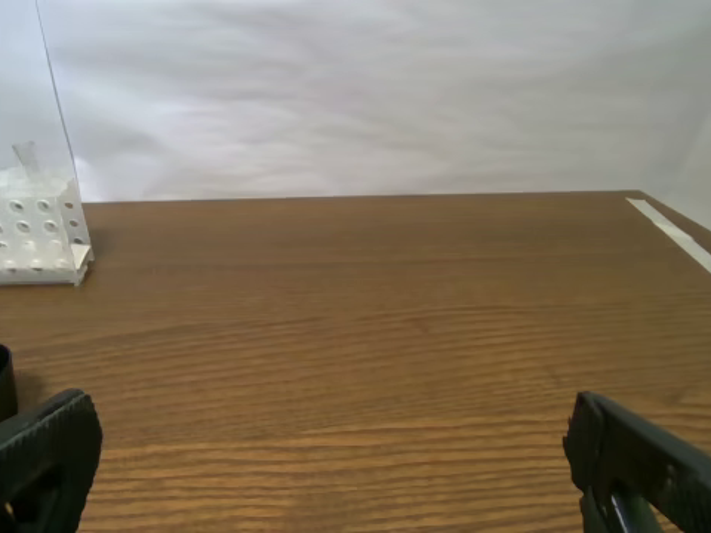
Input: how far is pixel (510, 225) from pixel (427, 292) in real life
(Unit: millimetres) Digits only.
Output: 203
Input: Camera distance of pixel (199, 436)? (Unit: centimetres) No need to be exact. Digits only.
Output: 30
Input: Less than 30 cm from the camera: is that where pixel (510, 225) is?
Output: No
